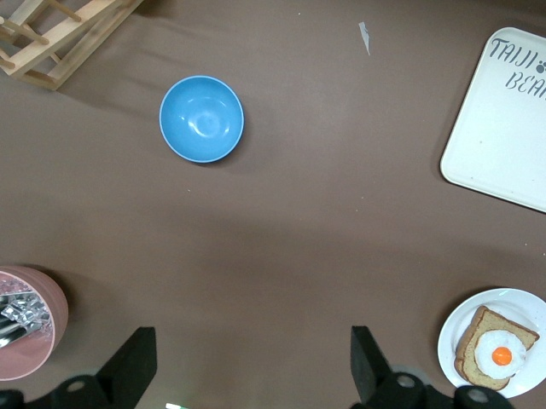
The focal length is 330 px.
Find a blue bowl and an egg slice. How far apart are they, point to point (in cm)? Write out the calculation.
Blue bowl: at (201, 118), depth ~ 55.4 cm
Egg slice: at (499, 353), depth ~ 58.1 cm
Gap in the image plane ~ 66.2 cm
Depth gap = 58.1 - 55.4 = 2.7 cm
Straight-line distance = sqrt(gap in the image plane**2 + depth gap**2) = sqrt(66.2**2 + 2.7**2) = 66.3 cm
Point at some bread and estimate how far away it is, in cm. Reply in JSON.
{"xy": [486, 319], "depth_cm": 57.5}
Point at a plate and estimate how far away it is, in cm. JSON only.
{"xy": [518, 306], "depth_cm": 59.3}
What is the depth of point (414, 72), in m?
0.55
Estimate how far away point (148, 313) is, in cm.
62.8
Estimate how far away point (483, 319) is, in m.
0.58
